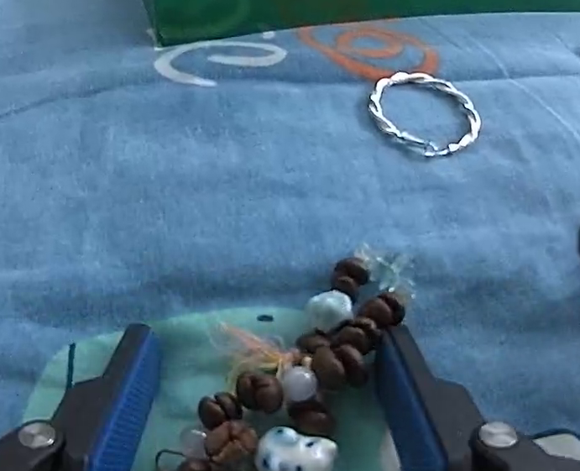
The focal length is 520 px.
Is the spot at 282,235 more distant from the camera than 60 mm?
yes
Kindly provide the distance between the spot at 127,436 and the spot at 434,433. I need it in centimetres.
~5.5 cm
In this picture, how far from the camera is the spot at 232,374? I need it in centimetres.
~11.3 cm
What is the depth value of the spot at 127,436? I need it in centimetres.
~8.9 cm
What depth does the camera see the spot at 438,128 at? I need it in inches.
~6.6 in
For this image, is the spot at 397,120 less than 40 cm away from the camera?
yes
